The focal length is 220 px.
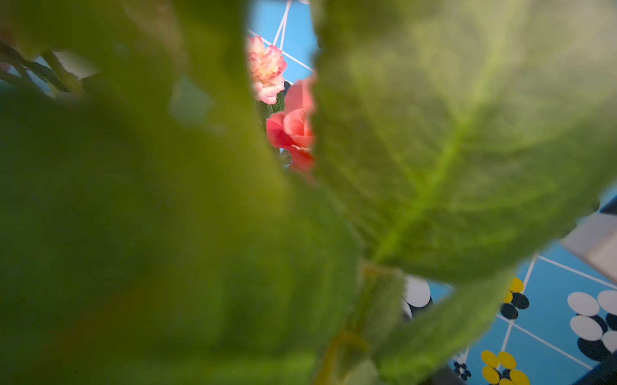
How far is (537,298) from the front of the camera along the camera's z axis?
40.8cm

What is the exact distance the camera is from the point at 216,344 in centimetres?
5.0

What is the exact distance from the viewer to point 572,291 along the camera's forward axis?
37.9 centimetres

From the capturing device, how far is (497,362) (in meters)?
0.440

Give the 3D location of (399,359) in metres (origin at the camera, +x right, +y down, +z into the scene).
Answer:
(0.024, 0.050, 0.064)

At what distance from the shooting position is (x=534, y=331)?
1.337 feet

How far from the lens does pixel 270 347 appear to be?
0.182ft

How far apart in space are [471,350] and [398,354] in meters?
0.591

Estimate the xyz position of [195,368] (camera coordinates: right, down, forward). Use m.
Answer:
(-0.029, 0.041, 0.050)

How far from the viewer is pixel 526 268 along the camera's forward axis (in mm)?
421

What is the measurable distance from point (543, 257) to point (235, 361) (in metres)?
0.573

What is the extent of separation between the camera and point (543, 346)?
39.8cm

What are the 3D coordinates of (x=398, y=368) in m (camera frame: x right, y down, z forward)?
(0.023, 0.052, 0.063)

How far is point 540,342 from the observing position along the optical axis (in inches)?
15.81

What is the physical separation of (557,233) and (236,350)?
0.090 meters
